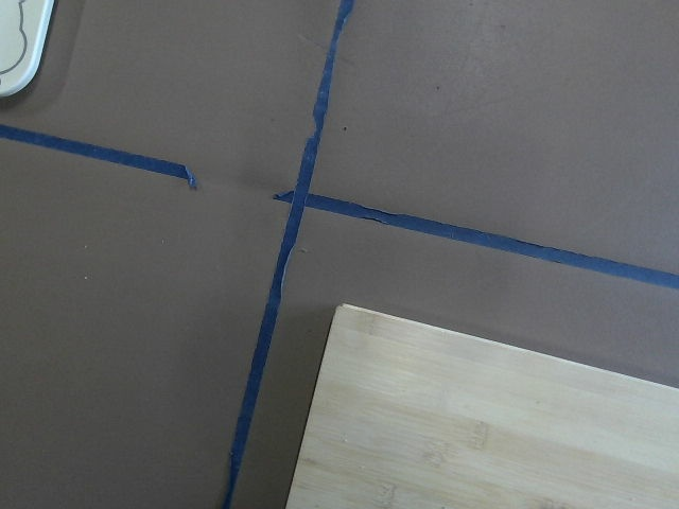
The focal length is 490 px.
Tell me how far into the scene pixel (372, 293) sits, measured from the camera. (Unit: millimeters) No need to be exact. 359
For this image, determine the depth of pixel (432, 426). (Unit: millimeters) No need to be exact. 338
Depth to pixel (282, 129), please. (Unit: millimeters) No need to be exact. 369
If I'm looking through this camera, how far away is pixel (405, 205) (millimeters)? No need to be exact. 361
